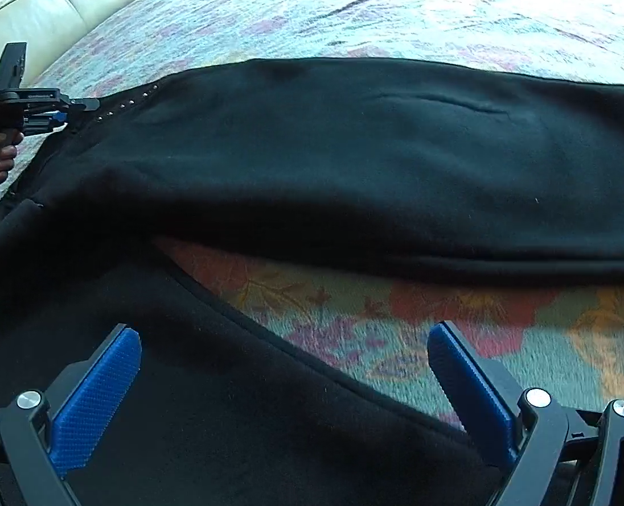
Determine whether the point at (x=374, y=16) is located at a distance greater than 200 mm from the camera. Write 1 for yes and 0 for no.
1

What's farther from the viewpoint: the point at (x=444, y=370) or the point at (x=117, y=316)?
The point at (x=117, y=316) lies farther out.

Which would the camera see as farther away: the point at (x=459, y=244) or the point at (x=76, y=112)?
That would be the point at (x=76, y=112).

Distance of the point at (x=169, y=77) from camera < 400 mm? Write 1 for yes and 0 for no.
1

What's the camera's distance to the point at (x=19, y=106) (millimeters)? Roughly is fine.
The point at (x=19, y=106) sits about 236 mm away.

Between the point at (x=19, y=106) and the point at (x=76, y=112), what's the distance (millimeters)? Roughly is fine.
Close to 86 mm.

